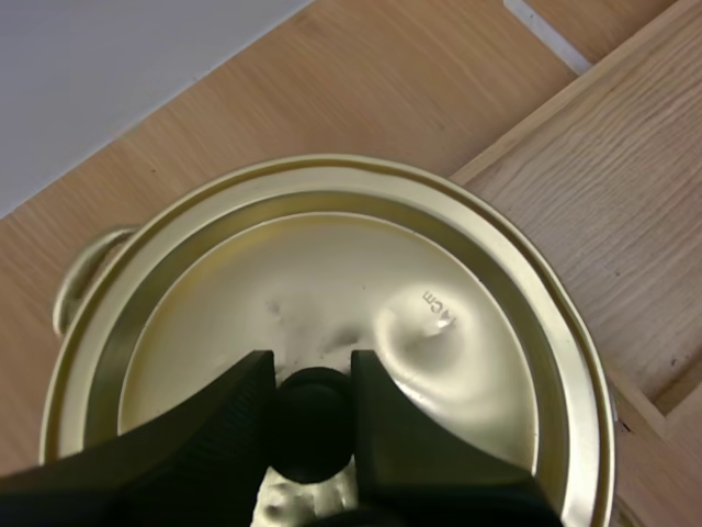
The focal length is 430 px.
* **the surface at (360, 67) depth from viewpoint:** 260 millimetres
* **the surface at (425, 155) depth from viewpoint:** 249 millimetres
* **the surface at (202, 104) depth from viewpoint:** 256 millimetres
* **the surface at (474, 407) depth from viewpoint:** 134 millimetres
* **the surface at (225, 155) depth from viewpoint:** 250 millimetres
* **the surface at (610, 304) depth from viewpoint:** 223 millimetres
